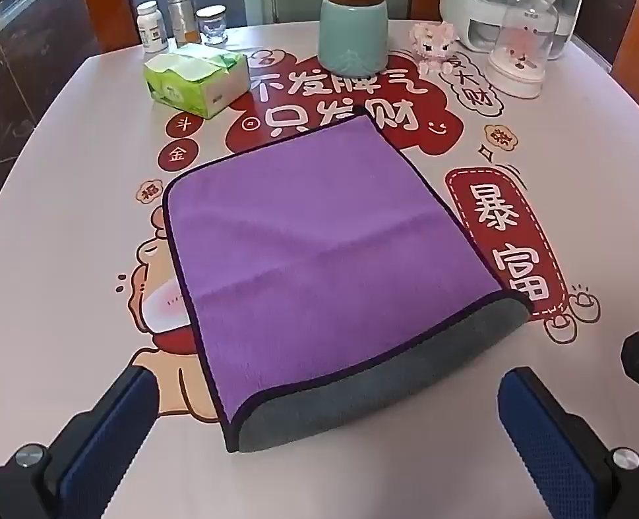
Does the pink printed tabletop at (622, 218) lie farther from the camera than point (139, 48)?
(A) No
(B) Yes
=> (A)
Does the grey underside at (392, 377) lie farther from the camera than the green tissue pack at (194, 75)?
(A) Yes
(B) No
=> (B)
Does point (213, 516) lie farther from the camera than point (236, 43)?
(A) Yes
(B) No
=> (B)
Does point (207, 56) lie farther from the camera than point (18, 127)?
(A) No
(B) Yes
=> (A)
